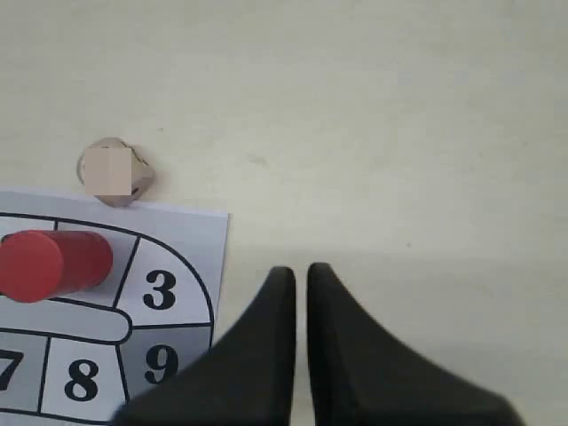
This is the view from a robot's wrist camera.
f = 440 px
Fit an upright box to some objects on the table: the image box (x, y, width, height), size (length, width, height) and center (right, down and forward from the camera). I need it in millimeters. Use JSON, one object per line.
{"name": "beige wooden block", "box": [77, 138, 77, 69], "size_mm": [33, 31, 29], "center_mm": [-92, -22, 247]}

